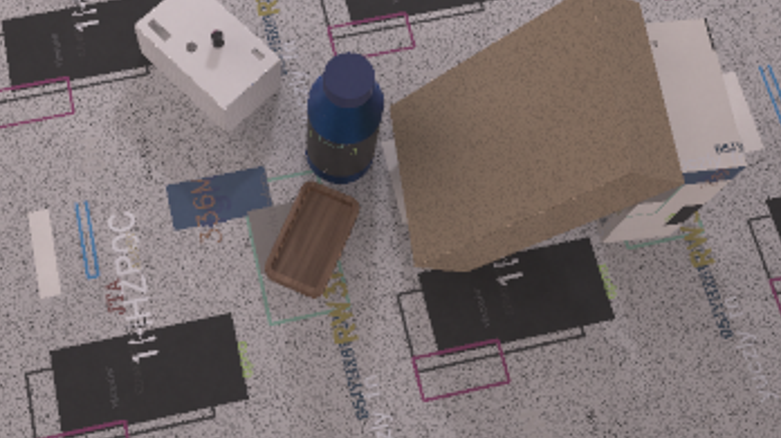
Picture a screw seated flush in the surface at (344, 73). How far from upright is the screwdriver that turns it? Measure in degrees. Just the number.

0

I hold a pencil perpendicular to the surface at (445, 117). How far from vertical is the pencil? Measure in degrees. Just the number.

54

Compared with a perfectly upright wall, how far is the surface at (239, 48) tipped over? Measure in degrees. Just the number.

90

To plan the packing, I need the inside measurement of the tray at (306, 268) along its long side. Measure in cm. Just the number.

6

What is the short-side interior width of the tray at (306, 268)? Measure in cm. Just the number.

3

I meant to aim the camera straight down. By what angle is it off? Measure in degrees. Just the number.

19

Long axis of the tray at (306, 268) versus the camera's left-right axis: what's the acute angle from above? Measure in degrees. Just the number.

68

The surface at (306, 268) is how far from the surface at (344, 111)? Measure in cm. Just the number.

12

